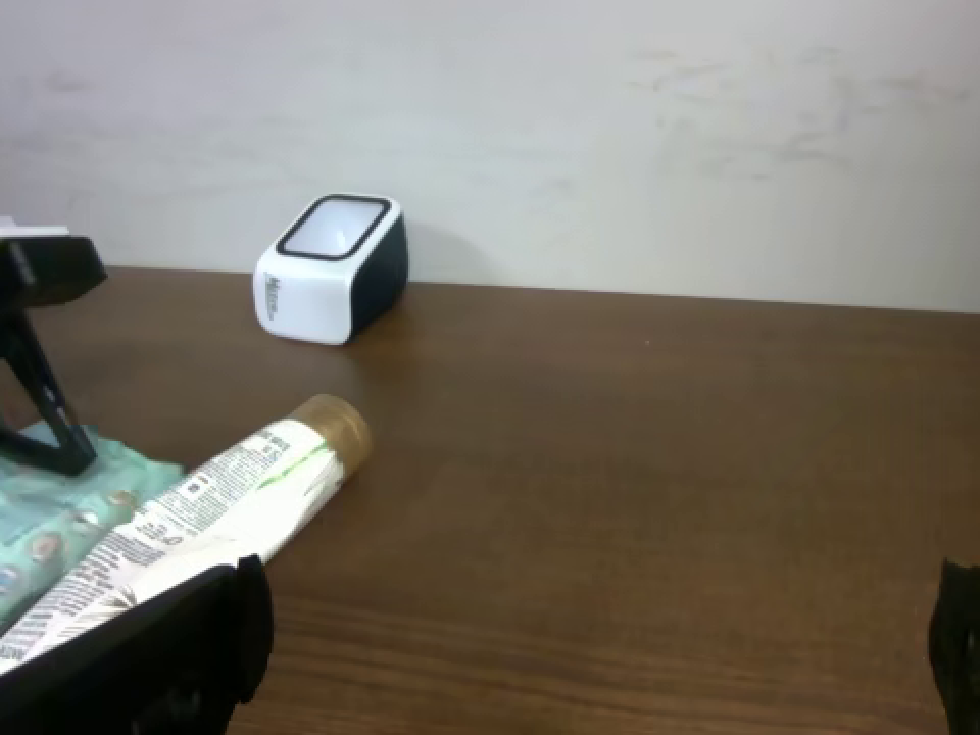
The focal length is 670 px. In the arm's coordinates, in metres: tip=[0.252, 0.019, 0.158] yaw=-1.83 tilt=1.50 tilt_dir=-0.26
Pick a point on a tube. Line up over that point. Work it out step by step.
Tube: at (246, 501)
Going straight down, the gripper lands: below the image
Offset right in the image ≈ -0.161 m
Offset up in the image ≈ 0.175 m
Image right, in the arm's axes = (cos(yaw), sin(yaw)) = (cos(-1.83), sin(-1.83)) = (-0.256, -0.967)
Image up, in the arm's axes = (-sin(yaw), cos(yaw)) = (0.967, -0.256)
Move = offset right × image right + offset up × image up = -0.161 × (-0.256, -0.967) + 0.175 × (0.967, -0.256) = (0.210, 0.111) m
Goal = tip + move = (0.252, 0.019) + (0.210, 0.111) = (0.462, 0.130) m
Length of the move = √(0.210² + 0.111²) = 0.238 m
Lined up already (within 0.02 m)? 0.238 ≥ 0.02, so no
